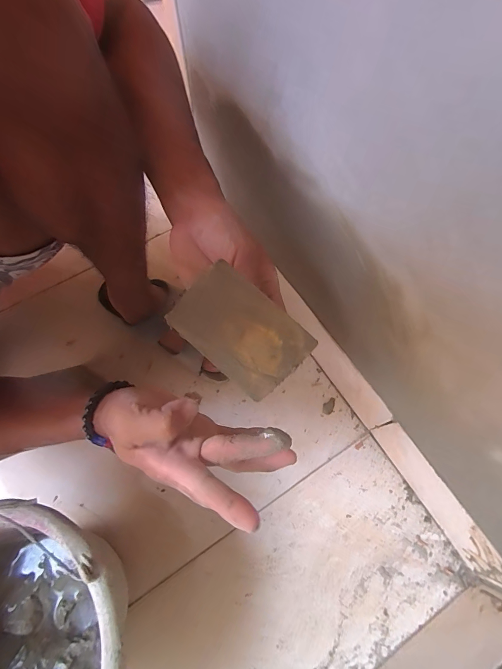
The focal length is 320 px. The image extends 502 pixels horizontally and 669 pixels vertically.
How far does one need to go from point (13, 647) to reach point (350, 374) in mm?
484

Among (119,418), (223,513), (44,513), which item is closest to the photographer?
(223,513)

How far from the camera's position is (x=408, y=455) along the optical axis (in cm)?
39.5

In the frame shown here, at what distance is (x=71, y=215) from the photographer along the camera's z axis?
10.06 inches

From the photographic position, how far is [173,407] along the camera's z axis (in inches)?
9.21

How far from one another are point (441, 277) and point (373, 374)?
0.579 feet

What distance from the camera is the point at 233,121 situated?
0.364m

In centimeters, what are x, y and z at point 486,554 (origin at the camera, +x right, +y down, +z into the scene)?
(25.9, 24.2, 35.0)

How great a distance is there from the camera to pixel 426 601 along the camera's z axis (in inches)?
15.30

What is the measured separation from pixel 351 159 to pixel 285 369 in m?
0.168

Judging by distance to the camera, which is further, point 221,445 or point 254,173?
point 254,173

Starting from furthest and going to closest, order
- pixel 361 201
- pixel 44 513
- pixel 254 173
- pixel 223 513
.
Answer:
pixel 254 173, pixel 44 513, pixel 361 201, pixel 223 513

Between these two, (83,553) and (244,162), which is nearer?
(83,553)

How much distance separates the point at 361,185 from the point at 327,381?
317mm

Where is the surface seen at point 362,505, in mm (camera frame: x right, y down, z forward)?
(151, 232, 430)

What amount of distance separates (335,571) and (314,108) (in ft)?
1.647

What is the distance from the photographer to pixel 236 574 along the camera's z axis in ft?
1.317

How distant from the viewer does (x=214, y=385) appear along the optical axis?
494mm

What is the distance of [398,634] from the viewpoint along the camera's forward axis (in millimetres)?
377

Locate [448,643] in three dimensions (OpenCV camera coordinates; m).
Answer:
(0.220, 0.343, 0.353)

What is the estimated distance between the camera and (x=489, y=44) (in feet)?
0.455

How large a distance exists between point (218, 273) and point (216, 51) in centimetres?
26.7

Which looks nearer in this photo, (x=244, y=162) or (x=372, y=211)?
(x=372, y=211)
